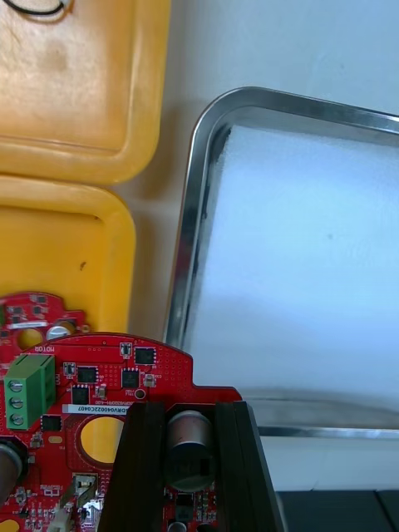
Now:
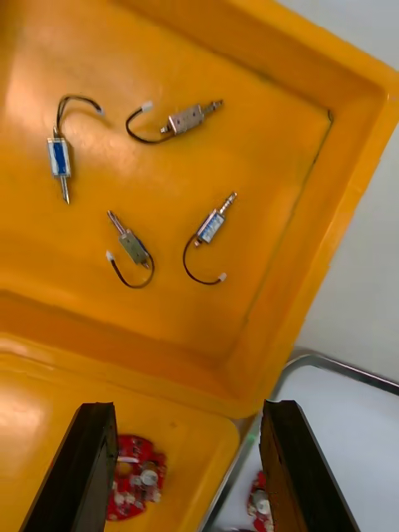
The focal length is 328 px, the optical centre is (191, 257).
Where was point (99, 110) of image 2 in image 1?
out of view
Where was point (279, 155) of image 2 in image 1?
out of view
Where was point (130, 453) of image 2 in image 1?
[33, 315]
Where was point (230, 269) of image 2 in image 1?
out of view
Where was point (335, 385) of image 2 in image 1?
[301, 160]
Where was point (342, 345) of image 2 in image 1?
[297, 93]
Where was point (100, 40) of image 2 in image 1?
out of view
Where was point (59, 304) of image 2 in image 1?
out of view
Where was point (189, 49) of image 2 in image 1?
out of view
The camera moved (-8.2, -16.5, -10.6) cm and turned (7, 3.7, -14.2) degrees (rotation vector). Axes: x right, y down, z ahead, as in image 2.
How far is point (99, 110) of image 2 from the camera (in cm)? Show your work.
In image 1: out of view, so can't triangulate
Estimated depth ≈ 27.9 cm
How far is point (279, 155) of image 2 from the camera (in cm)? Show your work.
In image 1: out of view, so can't triangulate
Estimated depth ≈ 30.8 cm
